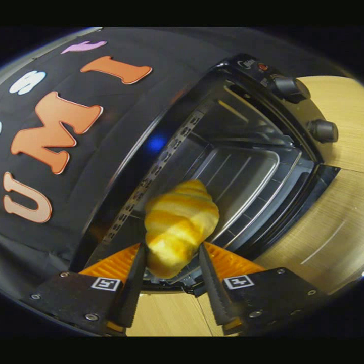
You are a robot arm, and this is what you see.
(1) Is the surface at column 118, row 269 less than 20 centimeters out from the lens? Reply YES or NO.
Solution: YES
(2) Now find how far the croissant at pixel column 179, row 230 is from the surface at column 76, row 280. Measure in centimetres. Roughly is fine. Leave out the unit.
Solution: 9
(3) Between the surface at column 76, row 280 and the croissant at pixel column 179, row 230, which is nearer the lens?
Solution: surface at column 76, row 280
(4) Please determine whether the surface at column 128, row 162 is closer to the camera than the surface at column 296, row 259. Reply YES or NO.
Solution: YES
